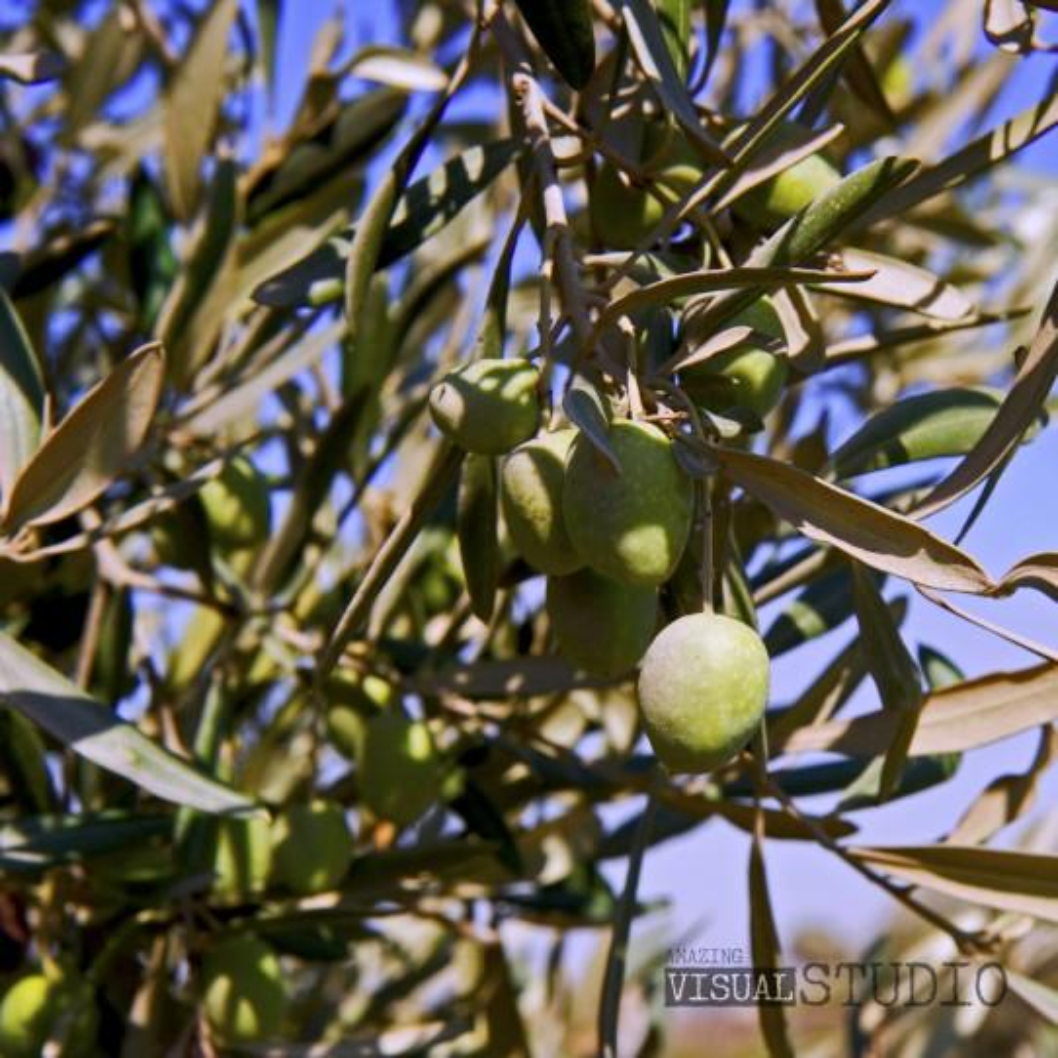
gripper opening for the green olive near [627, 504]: 18 millimeters
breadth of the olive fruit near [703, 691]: 19 millimeters
